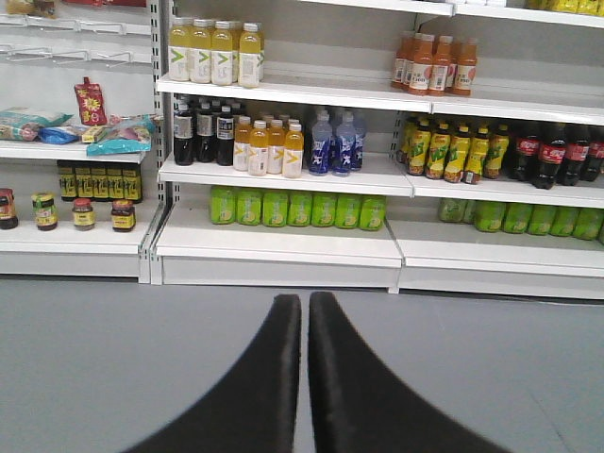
Do you think pixel (421,191) or the plain grey floor @ (95,359) is closer to the camera?

The plain grey floor @ (95,359)

How far away from the viewer does pixel (41,72) sit? (in meters) Round it.

1.8 m

Along the viewing direction, how far away is pixel (370,14)? (in meters) Round it.

1.7 m

Could you estimate how far pixel (352,142) is from the camera? (in meters) Round it.

1.7 m

